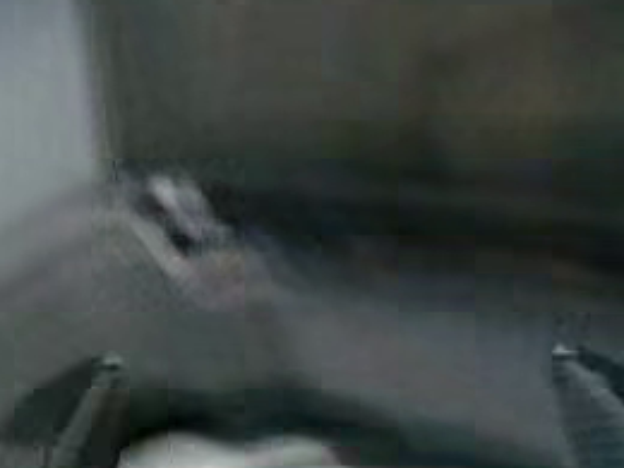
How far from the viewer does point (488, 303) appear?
39.5cm

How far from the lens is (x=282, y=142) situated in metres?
0.441

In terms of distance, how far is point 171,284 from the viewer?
1.517 ft

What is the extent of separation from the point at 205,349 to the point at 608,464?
1.242 ft

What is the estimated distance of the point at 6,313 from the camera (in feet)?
1.435

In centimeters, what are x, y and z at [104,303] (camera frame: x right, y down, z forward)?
(-9.9, 3.3, 45.7)

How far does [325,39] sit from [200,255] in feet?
0.403

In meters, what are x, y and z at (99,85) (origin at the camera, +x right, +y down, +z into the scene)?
(-0.107, -0.075, 0.485)

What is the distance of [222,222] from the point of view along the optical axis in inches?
18.40

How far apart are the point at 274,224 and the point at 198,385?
87mm

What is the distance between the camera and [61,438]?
0.280 feet

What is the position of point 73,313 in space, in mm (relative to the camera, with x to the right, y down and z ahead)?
(-113, 37, 451)

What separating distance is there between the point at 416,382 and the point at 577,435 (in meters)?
0.331

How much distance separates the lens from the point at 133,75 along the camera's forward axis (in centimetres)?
47.2

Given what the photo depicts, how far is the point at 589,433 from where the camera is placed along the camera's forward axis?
3.86 inches

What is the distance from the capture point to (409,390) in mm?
432
